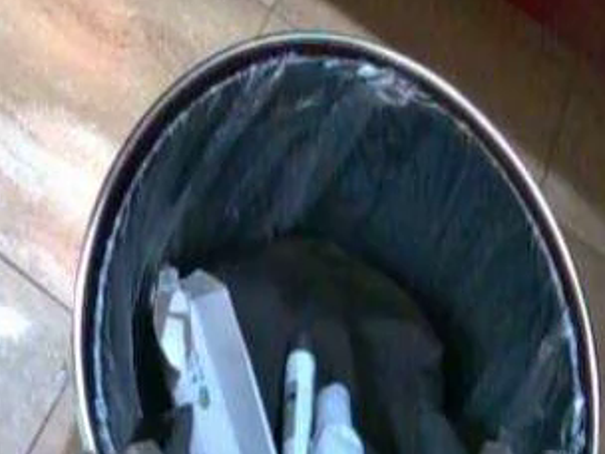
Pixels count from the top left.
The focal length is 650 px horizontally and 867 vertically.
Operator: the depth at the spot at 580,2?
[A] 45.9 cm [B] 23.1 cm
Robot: [A]
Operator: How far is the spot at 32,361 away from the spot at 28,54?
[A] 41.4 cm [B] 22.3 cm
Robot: [B]
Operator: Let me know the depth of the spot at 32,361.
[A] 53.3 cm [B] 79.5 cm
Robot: [A]
